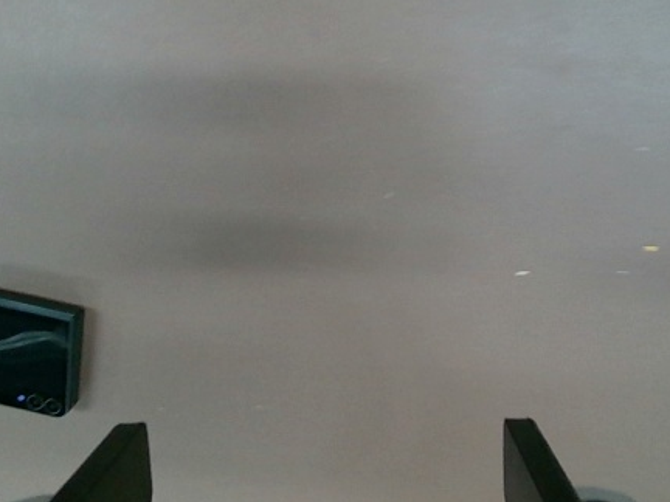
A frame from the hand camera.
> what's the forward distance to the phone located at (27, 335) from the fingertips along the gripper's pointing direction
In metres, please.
0.24 m
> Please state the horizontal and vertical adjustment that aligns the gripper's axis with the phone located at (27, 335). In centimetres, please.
22 cm to the left / 5 cm down
